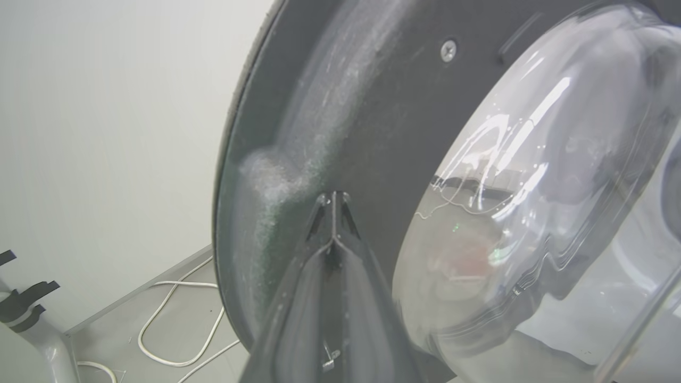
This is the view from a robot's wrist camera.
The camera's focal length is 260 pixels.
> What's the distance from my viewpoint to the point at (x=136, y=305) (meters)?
About 0.693 meters from the camera.
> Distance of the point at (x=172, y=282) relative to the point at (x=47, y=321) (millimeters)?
My estimate is 263 millimeters.
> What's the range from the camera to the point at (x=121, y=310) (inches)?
It's about 26.7 inches away.
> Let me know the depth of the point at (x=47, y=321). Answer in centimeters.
53.9 centimeters or so.
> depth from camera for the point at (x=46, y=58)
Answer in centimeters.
Estimated at 40.8 centimeters.
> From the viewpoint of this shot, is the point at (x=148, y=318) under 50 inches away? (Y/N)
Y
